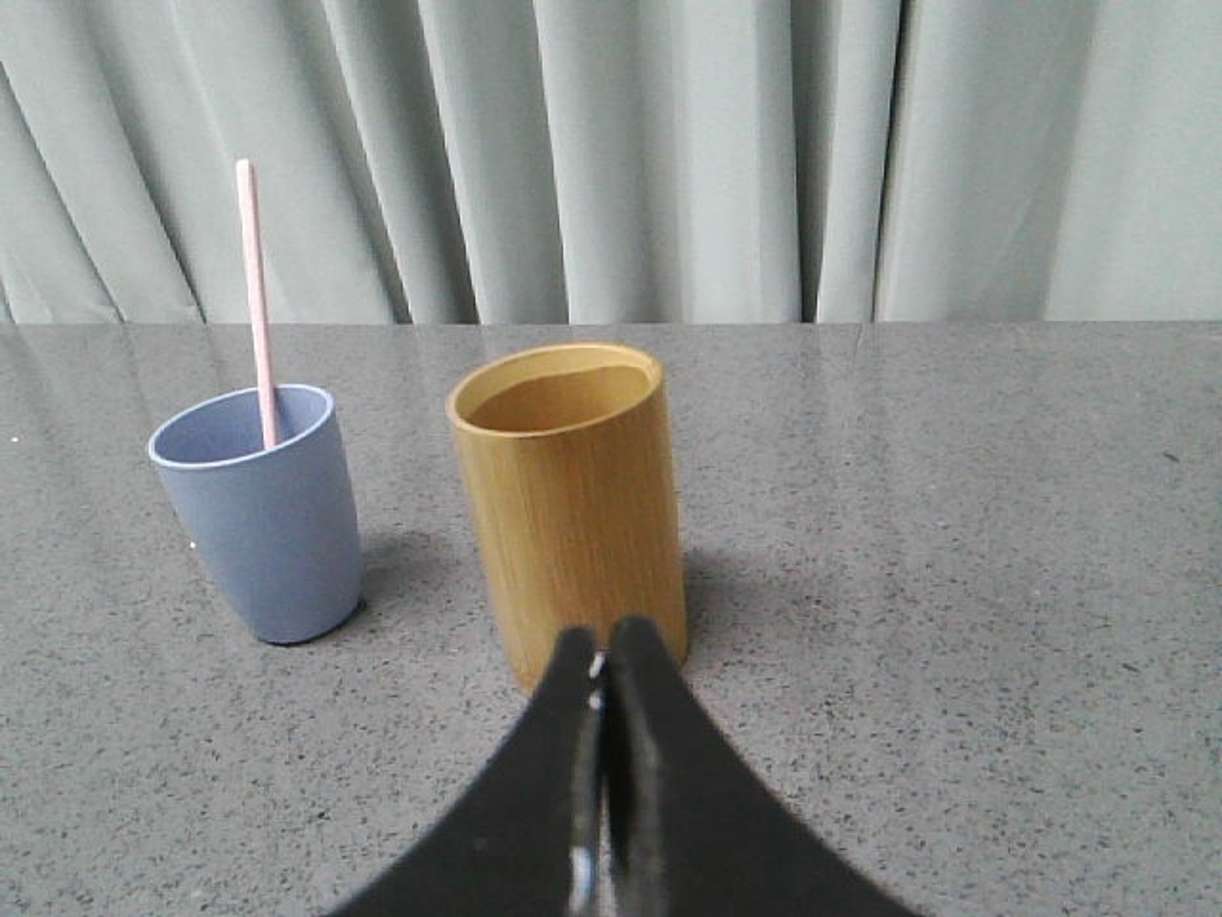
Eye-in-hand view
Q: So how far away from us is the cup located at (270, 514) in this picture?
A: 0.397m.
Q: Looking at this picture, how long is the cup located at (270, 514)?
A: 0.119m.
